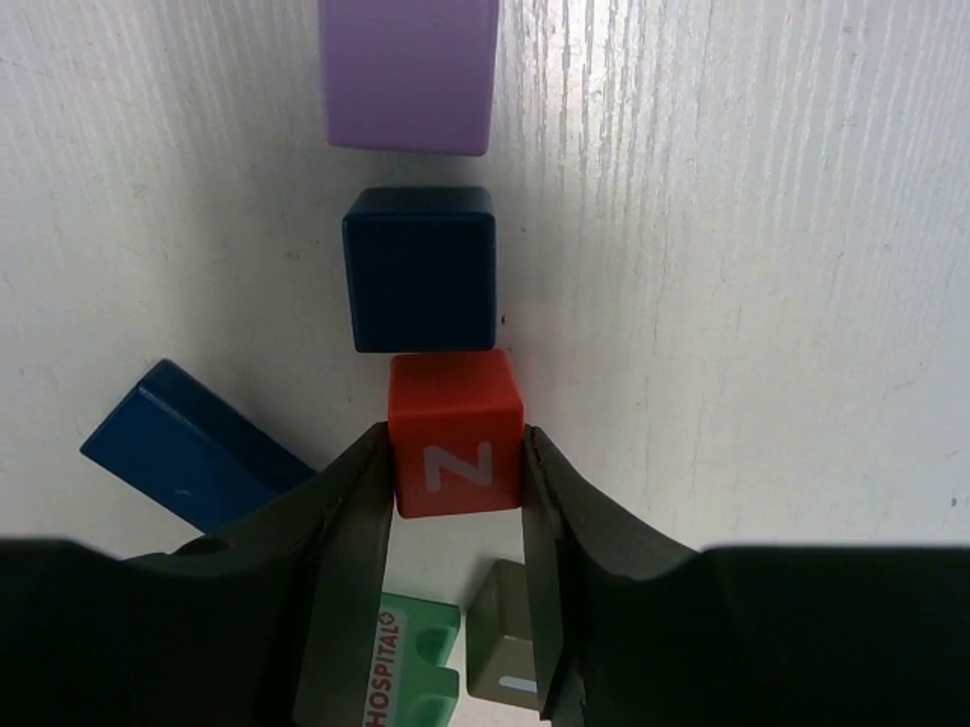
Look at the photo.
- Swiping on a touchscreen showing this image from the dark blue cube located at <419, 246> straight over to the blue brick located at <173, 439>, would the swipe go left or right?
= left
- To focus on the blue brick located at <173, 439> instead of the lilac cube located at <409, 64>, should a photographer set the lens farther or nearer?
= farther
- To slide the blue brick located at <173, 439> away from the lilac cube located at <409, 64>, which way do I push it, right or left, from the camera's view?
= left
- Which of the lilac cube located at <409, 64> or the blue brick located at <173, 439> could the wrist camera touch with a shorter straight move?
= the lilac cube
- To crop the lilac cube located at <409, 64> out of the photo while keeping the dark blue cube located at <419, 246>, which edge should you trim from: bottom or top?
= top
